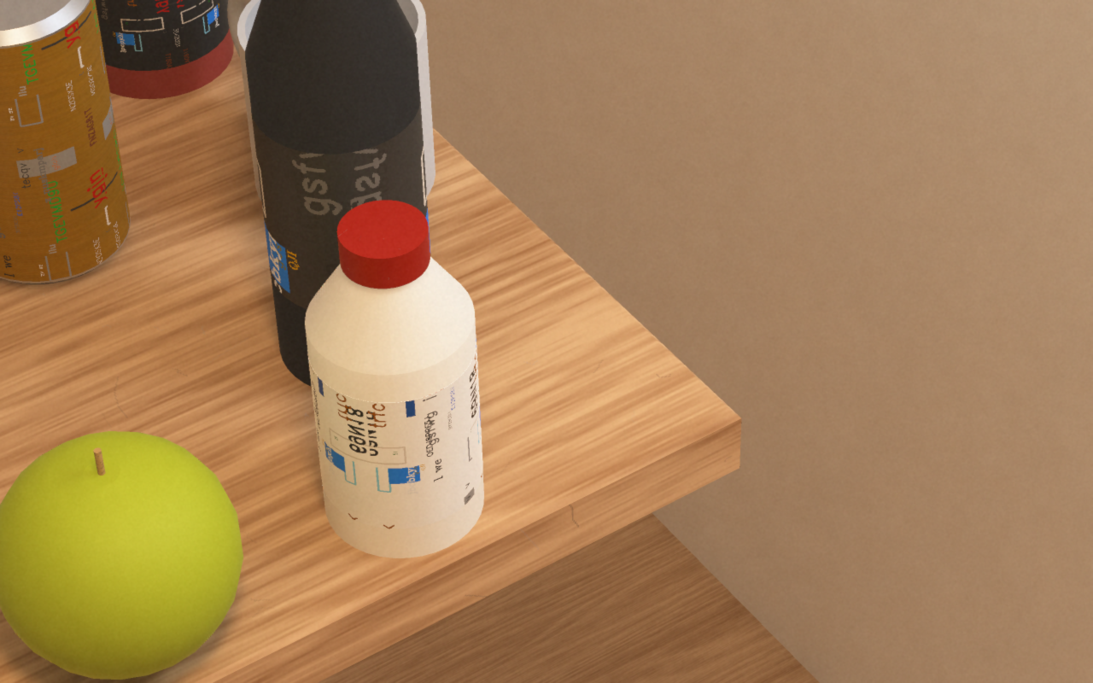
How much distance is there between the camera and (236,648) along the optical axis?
91.8cm

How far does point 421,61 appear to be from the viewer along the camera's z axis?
3.456 ft

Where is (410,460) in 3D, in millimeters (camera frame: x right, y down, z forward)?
(-46, 41, 916)

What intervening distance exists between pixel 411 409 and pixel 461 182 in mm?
221

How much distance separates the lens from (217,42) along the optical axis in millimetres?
1149

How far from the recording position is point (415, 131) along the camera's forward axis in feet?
3.119

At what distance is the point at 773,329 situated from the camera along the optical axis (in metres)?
1.597

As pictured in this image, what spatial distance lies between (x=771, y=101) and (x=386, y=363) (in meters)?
0.648

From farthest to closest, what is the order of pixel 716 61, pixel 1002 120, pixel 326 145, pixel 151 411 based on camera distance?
1. pixel 716 61
2. pixel 1002 120
3. pixel 151 411
4. pixel 326 145

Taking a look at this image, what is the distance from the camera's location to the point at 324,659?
3.076 ft

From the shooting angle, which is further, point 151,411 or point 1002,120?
point 1002,120

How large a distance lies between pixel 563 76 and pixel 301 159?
77.5 centimetres

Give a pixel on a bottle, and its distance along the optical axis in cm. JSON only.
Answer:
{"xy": [395, 388], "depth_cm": 89.2}

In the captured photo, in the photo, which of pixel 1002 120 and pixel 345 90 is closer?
pixel 345 90

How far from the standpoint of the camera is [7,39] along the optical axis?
978mm

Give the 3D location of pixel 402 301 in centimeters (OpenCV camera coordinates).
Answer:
(-4.7, -1.3, 88.5)

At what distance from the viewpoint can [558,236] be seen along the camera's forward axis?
179.7 cm

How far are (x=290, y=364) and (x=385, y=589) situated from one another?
0.118m
